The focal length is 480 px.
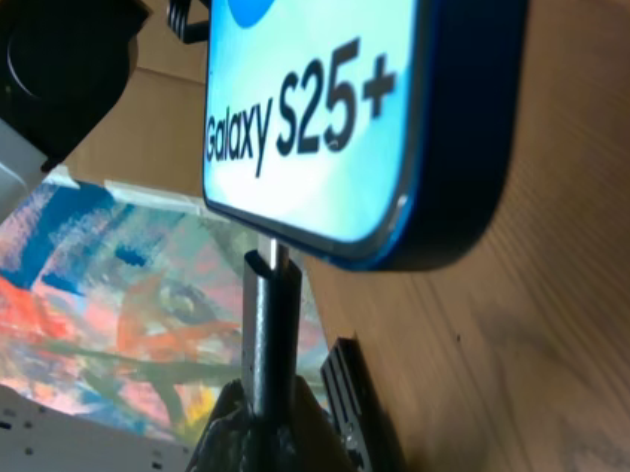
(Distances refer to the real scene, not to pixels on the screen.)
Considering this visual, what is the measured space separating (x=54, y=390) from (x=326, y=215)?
1234mm

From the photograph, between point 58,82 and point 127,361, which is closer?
point 58,82

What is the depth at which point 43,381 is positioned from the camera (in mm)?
1031

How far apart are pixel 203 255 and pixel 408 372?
0.549 m

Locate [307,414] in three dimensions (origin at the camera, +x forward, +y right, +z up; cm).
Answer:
(7.5, -0.1, -2.8)

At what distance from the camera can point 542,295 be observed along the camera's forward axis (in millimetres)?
342

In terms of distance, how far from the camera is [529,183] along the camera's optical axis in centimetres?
37.3

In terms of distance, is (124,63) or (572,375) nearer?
(124,63)

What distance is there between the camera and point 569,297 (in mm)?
323

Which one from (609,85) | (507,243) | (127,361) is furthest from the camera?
(127,361)

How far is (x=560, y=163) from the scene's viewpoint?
13.79 inches

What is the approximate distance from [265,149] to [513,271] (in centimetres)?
34.4

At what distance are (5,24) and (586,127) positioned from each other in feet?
1.109

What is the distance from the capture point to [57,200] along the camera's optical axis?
78.9 centimetres

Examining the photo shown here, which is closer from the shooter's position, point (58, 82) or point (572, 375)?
point (58, 82)

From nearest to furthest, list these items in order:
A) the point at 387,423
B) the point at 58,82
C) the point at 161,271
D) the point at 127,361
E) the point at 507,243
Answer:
the point at 58,82, the point at 507,243, the point at 387,423, the point at 161,271, the point at 127,361

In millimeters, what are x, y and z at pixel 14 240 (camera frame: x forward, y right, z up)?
(815, -548, -8)

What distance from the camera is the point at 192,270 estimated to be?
92.5 cm

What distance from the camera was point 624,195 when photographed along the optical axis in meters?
0.305

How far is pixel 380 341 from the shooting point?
1.699 feet

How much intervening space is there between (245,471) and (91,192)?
2.712 feet

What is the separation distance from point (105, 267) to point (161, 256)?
11.2 centimetres

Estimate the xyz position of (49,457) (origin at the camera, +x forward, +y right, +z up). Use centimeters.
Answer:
(30.0, -17.6, -14.8)
